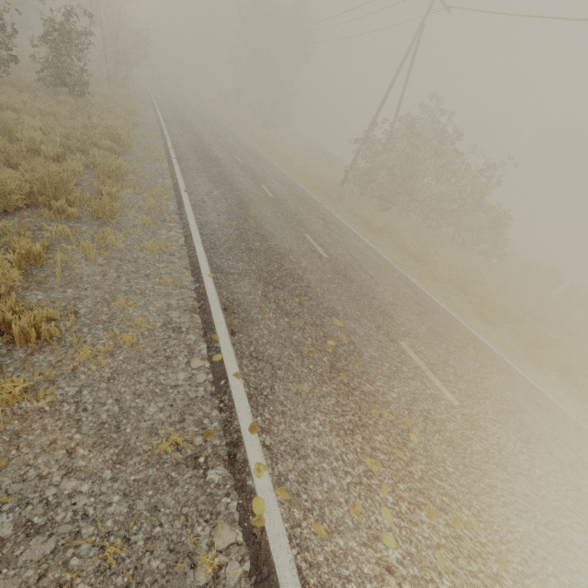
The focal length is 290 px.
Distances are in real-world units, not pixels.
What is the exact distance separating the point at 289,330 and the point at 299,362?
2.40 feet

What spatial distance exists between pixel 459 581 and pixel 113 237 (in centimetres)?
689

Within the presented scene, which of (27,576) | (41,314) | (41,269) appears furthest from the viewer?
(41,269)

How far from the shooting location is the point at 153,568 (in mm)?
2268

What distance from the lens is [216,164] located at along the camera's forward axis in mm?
13344

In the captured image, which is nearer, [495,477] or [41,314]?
[41,314]

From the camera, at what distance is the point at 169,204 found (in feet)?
26.9

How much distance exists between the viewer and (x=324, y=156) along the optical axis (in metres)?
32.8

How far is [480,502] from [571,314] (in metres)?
18.0

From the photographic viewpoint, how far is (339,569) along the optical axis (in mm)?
2535

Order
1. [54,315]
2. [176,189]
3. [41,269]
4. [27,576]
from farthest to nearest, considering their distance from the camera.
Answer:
[176,189]
[41,269]
[54,315]
[27,576]

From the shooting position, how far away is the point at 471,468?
12.8ft

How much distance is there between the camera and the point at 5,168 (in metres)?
6.39

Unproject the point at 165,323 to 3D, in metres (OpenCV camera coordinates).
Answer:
(-1.93, 0.45, 4.43)

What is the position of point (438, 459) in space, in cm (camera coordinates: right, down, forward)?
(188, 216, 383)

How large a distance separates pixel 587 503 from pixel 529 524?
1513mm

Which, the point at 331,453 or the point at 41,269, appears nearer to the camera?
the point at 331,453

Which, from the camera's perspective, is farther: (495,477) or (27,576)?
(495,477)

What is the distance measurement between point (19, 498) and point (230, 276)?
418cm

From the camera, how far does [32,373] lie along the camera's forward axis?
313 centimetres
